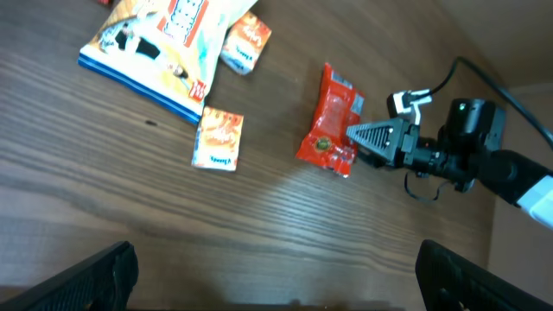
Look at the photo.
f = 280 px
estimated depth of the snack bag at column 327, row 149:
45.6 cm
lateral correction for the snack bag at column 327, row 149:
right
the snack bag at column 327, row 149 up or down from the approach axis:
down
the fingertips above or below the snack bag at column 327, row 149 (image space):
below
